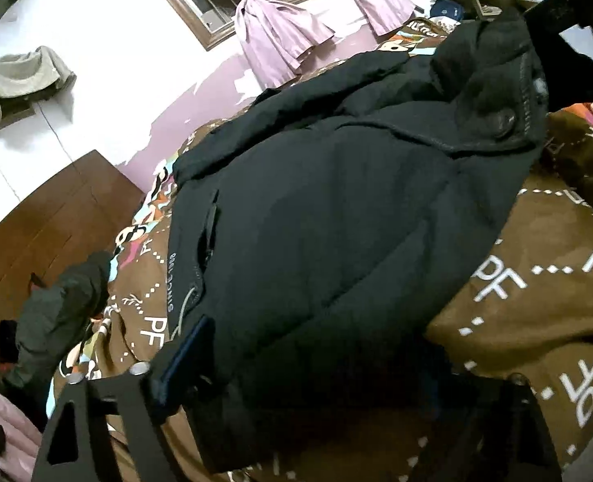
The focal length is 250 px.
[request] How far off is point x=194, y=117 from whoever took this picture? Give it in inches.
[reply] 46.6 inches
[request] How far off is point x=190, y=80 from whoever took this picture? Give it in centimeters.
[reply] 105.6 centimeters
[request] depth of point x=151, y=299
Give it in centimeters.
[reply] 22.5 centimeters
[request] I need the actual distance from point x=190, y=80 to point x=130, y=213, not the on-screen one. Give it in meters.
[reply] 0.785 meters
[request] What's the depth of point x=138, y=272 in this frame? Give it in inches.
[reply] 10.5 inches
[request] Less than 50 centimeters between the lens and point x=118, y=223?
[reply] No
